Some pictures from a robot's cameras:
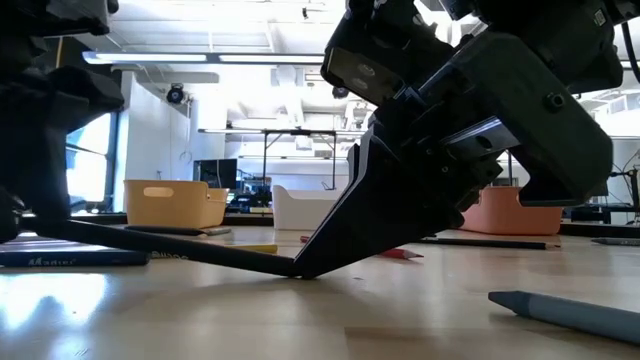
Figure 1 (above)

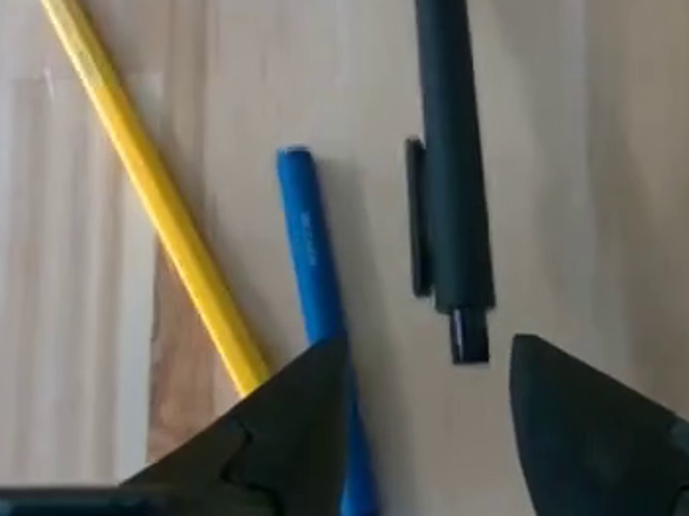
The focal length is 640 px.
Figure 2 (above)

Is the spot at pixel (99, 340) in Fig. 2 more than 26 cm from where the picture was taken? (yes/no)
no

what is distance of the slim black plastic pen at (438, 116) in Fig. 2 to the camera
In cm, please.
The slim black plastic pen at (438, 116) in Fig. 2 is at a depth of 10.9 cm.

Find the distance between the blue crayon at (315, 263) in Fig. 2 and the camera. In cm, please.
Along the camera's viewing axis, the blue crayon at (315, 263) in Fig. 2 is 13.1 cm out.

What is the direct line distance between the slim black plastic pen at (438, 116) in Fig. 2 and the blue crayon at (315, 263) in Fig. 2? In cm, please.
The vector from the slim black plastic pen at (438, 116) in Fig. 2 to the blue crayon at (315, 263) in Fig. 2 has a length of 4.1 cm.

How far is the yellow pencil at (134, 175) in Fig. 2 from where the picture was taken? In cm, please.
The distance from the camera to the yellow pencil at (134, 175) in Fig. 2 is 14.5 cm.

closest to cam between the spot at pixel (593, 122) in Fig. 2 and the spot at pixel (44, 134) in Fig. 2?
Checking the spot at pixel (593, 122) in Fig. 2 against the spot at pixel (44, 134) in Fig. 2, the one with less depth is the spot at pixel (593, 122) in Fig. 2.

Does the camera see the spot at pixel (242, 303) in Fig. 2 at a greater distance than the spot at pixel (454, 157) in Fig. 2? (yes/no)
yes

